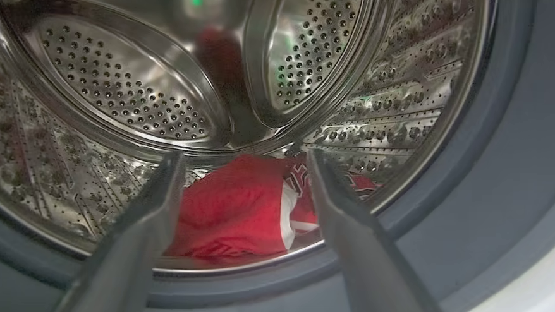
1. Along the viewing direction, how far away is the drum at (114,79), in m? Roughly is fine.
0.45 m
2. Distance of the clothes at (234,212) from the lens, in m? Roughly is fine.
0.30 m
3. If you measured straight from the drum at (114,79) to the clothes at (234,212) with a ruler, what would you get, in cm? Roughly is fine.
31 cm
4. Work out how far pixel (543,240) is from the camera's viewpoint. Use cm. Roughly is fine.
17 cm
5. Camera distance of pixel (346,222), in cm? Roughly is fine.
8 cm
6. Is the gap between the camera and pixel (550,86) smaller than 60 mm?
no
